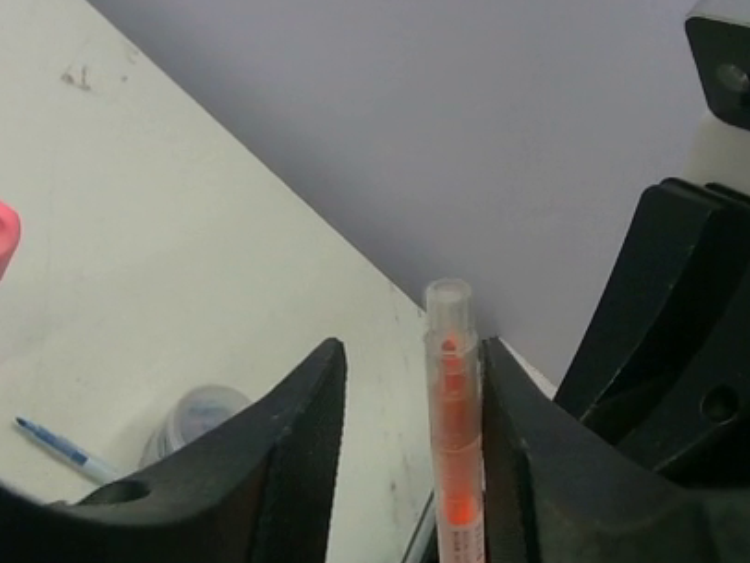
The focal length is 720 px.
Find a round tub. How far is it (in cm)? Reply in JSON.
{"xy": [193, 418], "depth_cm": 42.4}
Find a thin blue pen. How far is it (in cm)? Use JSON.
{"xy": [67, 447], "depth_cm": 41.0}
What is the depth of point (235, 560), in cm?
7.2
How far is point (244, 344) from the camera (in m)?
0.547
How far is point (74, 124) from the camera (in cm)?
57.2
